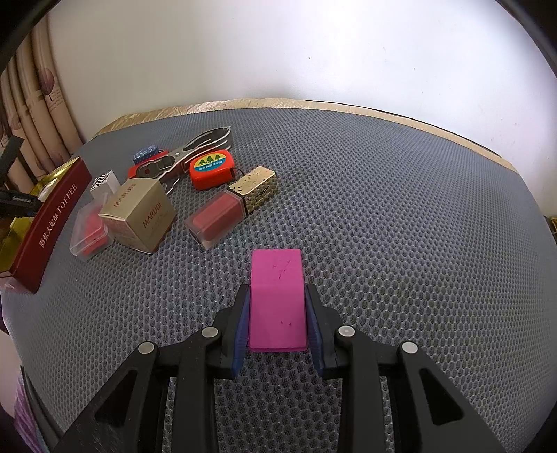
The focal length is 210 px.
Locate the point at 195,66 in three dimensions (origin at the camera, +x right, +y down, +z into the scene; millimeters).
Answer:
(-180, -380, 336)

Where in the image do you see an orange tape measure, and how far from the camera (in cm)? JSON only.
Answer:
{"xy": [211, 167], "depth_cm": 18.6}

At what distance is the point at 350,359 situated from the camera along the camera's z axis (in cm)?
6.3

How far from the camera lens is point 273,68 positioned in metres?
0.322

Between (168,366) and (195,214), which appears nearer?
(168,366)

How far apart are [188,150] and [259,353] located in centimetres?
20.9

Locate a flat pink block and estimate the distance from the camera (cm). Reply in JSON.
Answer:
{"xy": [277, 300], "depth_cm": 10.5}

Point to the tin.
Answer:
[45,209]

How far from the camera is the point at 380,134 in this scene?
9.68 inches

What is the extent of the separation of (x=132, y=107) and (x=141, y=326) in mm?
644

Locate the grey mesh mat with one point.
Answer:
[400,227]

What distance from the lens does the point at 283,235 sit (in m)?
0.154

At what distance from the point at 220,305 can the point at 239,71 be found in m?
0.442

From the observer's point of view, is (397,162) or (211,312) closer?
(211,312)

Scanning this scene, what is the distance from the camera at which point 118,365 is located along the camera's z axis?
0.316 ft

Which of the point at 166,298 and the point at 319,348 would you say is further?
the point at 166,298

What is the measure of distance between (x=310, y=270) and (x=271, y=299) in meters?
0.039

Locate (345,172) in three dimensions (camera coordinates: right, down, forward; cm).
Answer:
(6.8, -6.3, 19.4)

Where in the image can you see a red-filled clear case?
[91,230]

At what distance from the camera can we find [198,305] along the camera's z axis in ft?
0.409

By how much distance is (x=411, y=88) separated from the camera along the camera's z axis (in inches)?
10.63

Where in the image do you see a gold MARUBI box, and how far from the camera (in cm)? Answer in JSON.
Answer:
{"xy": [139, 213], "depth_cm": 13.0}

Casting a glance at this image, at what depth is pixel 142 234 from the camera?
136 millimetres
